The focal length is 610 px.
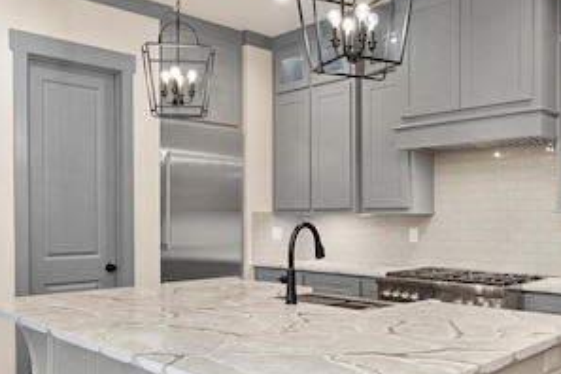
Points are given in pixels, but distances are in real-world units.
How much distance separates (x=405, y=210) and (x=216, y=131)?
173cm

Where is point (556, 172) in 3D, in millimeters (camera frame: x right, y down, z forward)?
(1792, -85, 3990)

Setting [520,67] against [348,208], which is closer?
[520,67]

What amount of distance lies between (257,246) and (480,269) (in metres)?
2.05

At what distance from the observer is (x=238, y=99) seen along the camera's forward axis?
5.39m

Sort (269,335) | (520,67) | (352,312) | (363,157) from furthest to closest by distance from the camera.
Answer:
1. (363,157)
2. (520,67)
3. (352,312)
4. (269,335)

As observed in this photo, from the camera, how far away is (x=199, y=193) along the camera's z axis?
5.02 meters

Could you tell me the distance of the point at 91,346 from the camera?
5.89 ft

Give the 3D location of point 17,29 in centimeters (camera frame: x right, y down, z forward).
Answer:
(-168, -100, 396)

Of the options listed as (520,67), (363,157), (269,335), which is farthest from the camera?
(363,157)

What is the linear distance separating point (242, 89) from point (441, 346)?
4.01 meters

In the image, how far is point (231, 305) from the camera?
8.17 feet

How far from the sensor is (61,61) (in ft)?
13.9

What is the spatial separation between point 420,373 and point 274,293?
1461 mm

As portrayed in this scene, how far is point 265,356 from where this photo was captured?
62.7 inches

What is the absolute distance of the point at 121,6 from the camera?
4516 mm

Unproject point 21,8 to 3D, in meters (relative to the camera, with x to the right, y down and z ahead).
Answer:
(-1.66, -1.14, 3.99)

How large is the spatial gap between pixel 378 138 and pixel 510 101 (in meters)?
1.12

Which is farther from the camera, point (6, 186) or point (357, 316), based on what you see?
point (6, 186)

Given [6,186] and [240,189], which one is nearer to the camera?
[6,186]

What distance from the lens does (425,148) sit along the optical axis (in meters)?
4.27

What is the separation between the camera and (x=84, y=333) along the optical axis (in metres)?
1.90

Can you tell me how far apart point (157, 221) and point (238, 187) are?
35.9 inches
